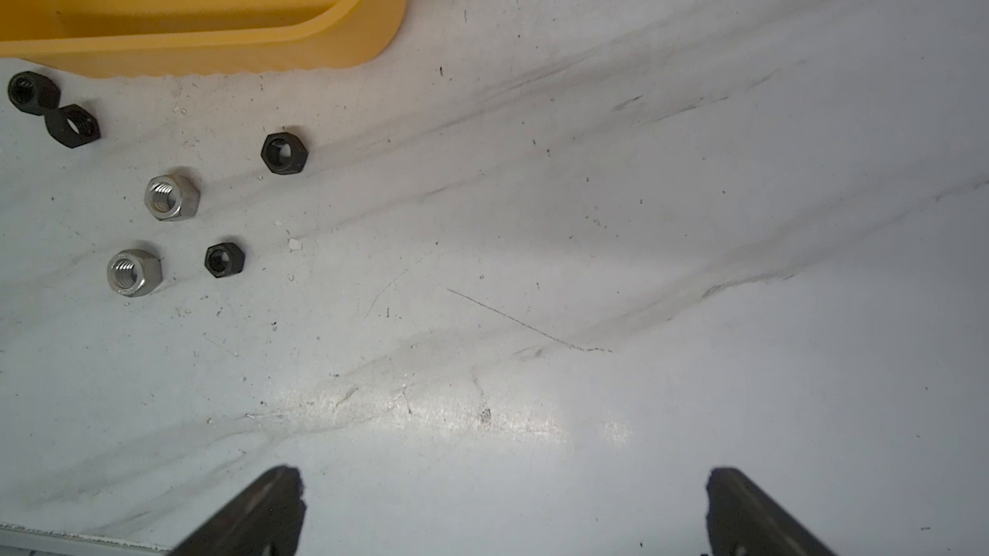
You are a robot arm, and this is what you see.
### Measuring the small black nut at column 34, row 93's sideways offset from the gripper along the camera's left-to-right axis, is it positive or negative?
negative

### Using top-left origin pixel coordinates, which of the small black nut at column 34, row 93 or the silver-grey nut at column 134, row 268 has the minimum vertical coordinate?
the small black nut

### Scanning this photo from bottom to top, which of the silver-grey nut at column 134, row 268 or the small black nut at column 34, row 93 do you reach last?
the small black nut

